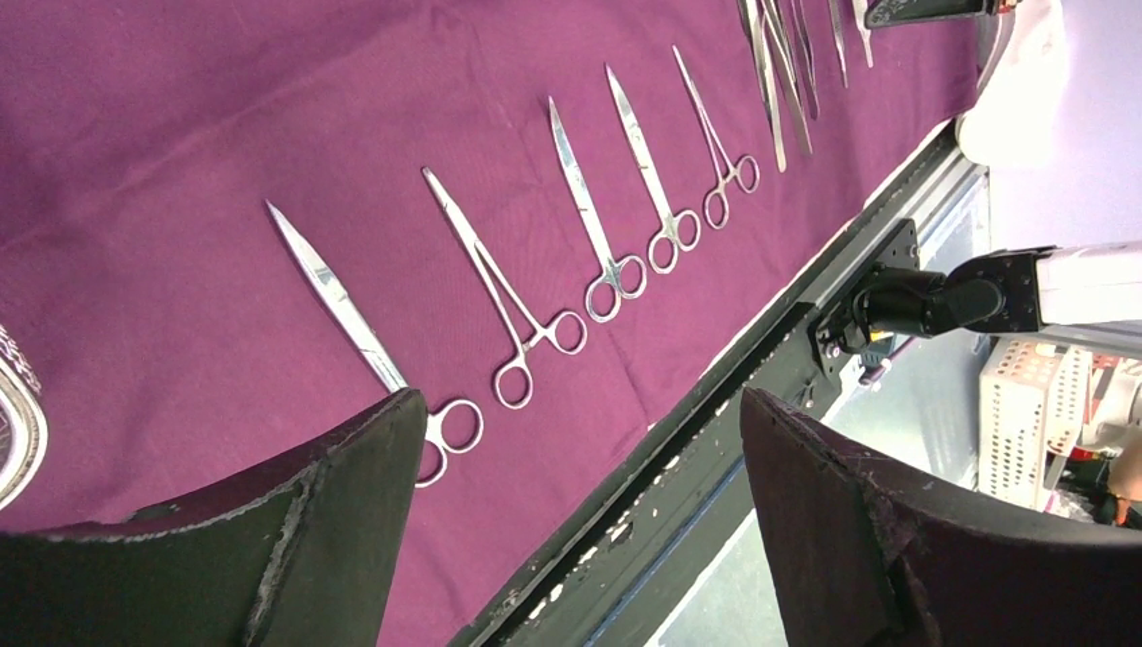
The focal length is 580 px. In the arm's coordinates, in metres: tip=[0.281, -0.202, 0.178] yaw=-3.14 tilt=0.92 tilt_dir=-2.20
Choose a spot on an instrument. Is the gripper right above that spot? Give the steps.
Instrument: at (322, 279)
Where the gripper would land: (372, 316)
Gap right in the image ~ -0.022 m
Gap up in the image ~ 0.019 m
Image right, in the arm's axes = (cos(yaw), sin(yaw)) = (cos(-3.14), sin(-3.14)) = (-1.000, -0.002)
Image up, in the arm's axes = (-sin(yaw), cos(yaw)) = (0.002, -1.000)
Move = gap right * image right + gap up * image up = -0.022 * (-1.000, -0.002) + 0.019 * (0.002, -1.000) = (0.022, -0.019) m
New position = tip + move = (0.281, -0.202) + (0.022, -0.019) = (0.303, -0.221) m
Distance to move = sqrt(0.022**2 + (-0.019)**2) = 0.029 m
Lined up (within 0.02 m)? 0.029 >= 0.02, so no
